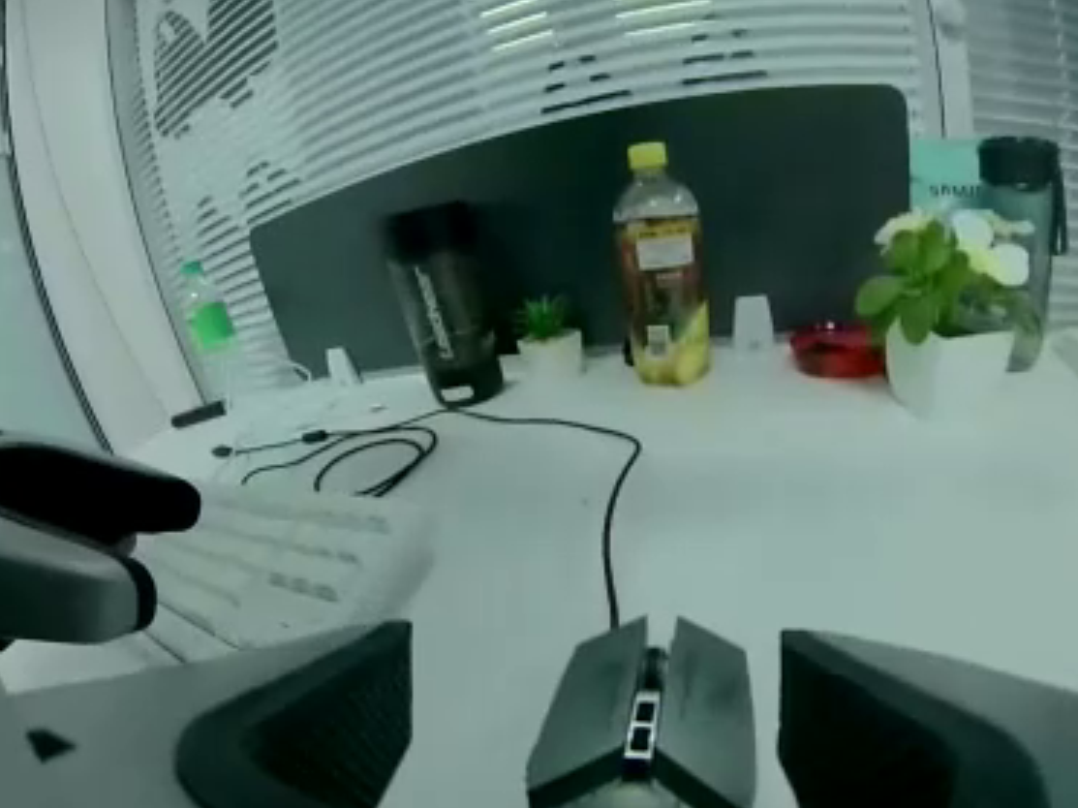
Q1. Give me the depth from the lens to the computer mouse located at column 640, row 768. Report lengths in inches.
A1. 3.7 in

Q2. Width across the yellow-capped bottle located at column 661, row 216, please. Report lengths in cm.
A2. 6.1 cm

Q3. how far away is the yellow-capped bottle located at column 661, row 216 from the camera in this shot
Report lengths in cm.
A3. 31.8 cm

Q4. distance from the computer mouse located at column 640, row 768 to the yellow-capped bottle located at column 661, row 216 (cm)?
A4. 33.1 cm

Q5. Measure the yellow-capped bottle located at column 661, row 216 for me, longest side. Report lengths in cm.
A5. 19.9 cm

